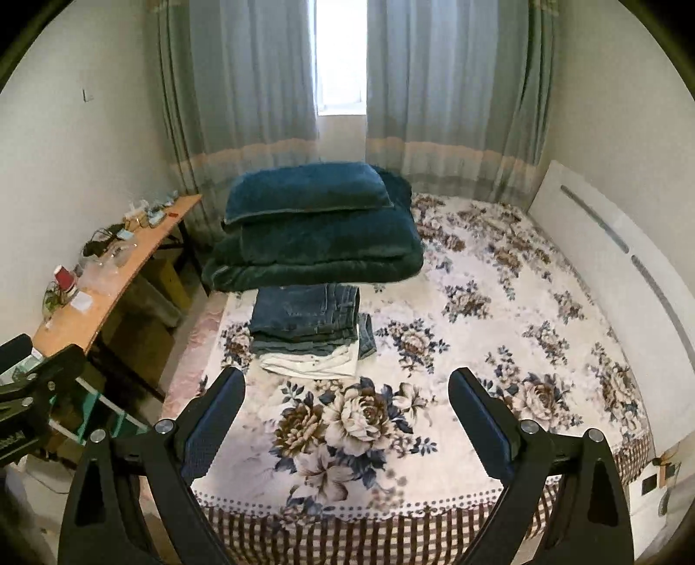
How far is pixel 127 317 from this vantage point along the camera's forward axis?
110.9 centimetres

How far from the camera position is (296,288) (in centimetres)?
77.4

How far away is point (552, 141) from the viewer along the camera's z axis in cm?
120.8

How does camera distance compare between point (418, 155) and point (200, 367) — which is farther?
point (418, 155)

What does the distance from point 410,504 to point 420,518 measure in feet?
0.146

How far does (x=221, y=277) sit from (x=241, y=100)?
121.7 cm

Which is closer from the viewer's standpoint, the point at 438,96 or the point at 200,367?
the point at 200,367

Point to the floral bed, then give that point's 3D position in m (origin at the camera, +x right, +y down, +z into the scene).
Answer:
(477,304), at (0.468, 0.038, 0.897)

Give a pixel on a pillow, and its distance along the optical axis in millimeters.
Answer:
(308, 190), 954 millimeters

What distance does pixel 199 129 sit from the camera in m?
1.401

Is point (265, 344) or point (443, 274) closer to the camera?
point (265, 344)

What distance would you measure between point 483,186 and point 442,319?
1227mm

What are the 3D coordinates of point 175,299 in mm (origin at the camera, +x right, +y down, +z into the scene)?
(-1067, 33, 1405)

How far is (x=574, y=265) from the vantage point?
1.111m

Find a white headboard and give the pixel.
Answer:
(617, 269)

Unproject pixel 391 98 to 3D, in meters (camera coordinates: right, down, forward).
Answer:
(0.248, -1.142, 1.252)

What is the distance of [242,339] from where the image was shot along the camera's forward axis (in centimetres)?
81.0

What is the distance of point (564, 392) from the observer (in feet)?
2.032

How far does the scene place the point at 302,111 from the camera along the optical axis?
1.336 m

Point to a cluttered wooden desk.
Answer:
[108, 279]

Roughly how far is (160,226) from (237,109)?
926 mm
